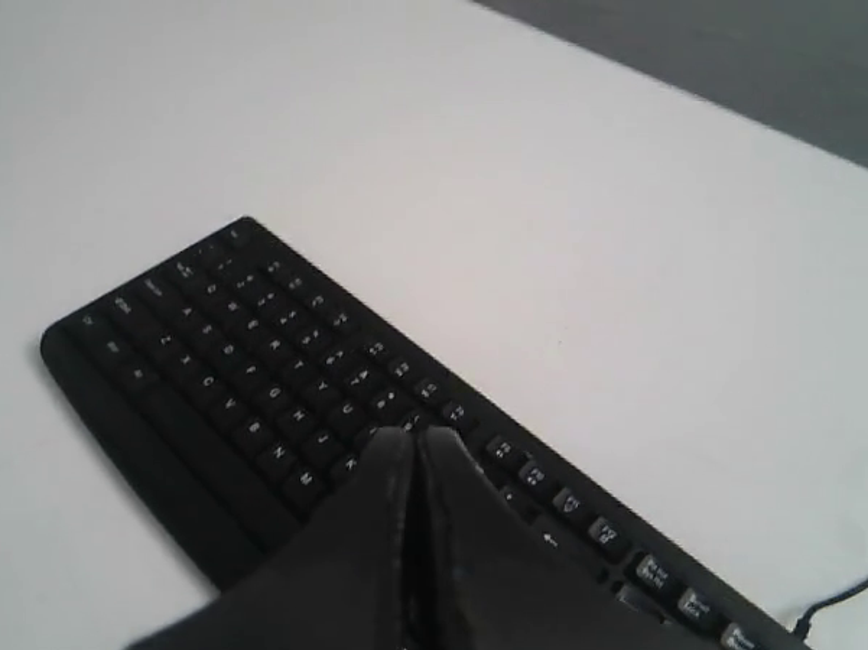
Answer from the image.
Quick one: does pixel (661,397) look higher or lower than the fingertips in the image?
Pixel (661,397) is higher in the image.
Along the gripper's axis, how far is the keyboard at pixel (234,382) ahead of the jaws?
That'd be 22.4 cm.
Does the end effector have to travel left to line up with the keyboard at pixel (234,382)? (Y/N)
Y
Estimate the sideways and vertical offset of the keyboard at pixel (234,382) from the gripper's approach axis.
It's 8.4 cm to the left and 8.1 cm down.
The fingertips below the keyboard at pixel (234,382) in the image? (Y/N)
Y.
